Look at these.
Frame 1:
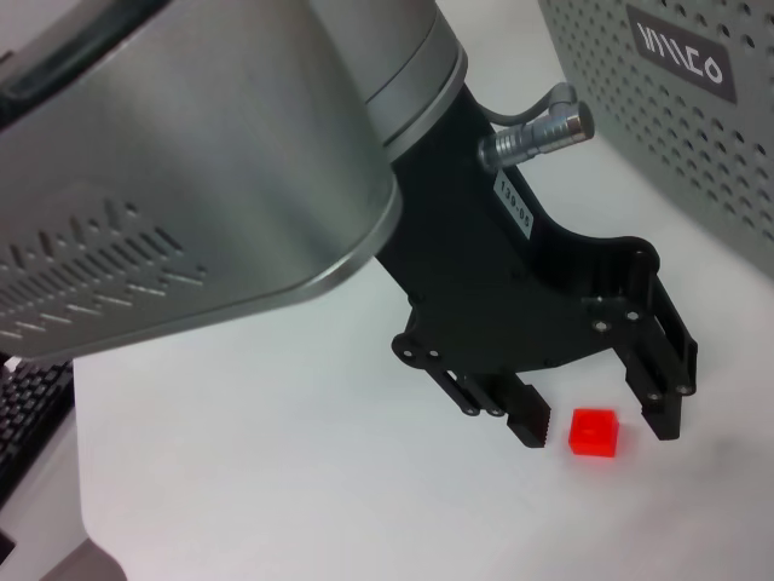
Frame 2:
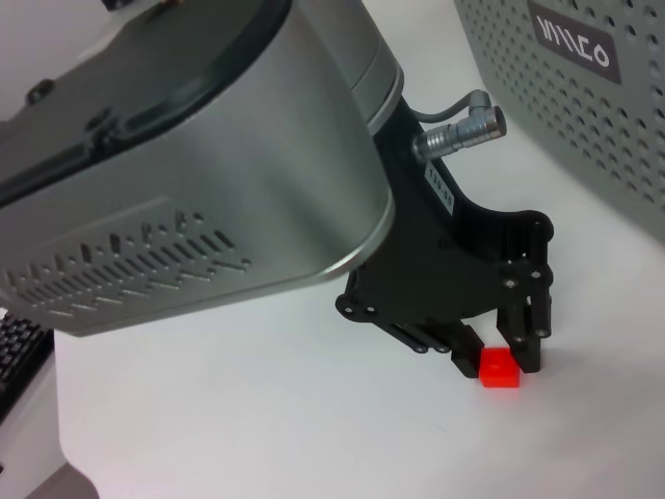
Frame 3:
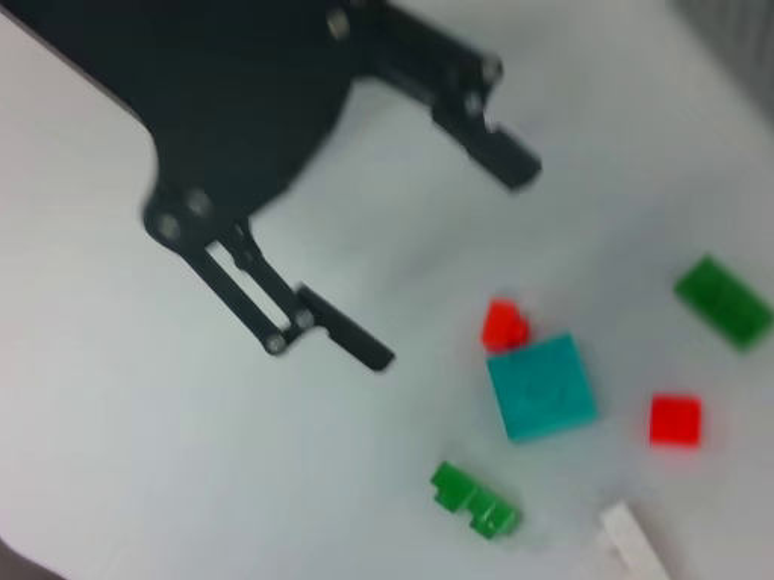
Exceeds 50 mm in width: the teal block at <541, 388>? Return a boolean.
False
